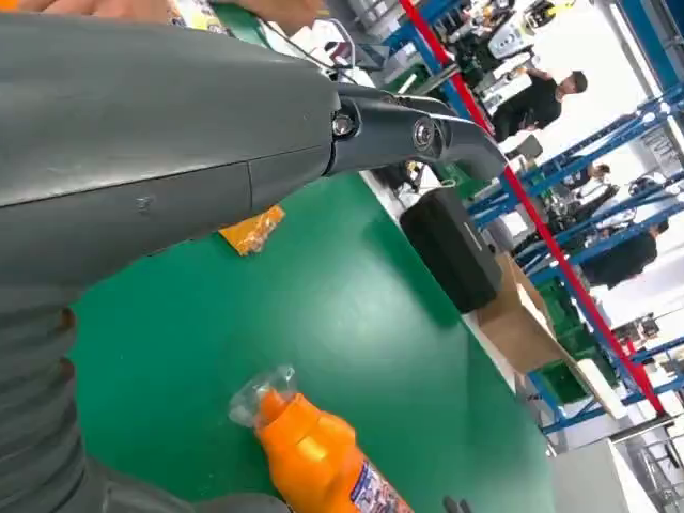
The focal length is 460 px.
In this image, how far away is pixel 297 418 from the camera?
37.7 centimetres

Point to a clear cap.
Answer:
(261, 390)

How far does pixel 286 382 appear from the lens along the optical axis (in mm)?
401

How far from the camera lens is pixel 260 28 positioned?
34.36 inches

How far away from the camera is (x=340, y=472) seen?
14.35 inches

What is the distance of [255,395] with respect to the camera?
38.8cm

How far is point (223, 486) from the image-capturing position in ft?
1.16
